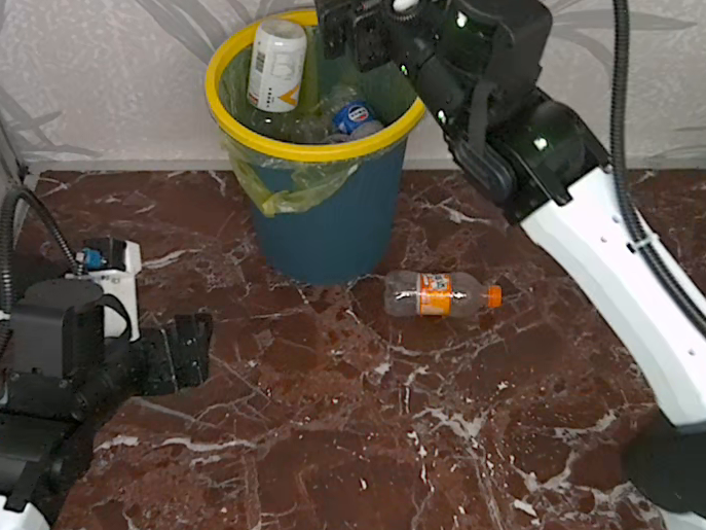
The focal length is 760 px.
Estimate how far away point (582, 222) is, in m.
0.521
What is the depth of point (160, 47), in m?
1.113
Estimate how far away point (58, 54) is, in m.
1.118
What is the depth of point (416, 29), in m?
0.588
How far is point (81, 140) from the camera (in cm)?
124.0
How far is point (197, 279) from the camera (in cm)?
110.5
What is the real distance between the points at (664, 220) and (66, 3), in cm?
94.4
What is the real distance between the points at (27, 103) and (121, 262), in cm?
63.4
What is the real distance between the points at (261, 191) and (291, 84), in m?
0.152
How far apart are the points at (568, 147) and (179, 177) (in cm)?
82.0
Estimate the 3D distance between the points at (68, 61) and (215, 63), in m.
0.311
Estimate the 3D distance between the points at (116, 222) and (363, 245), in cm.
38.4
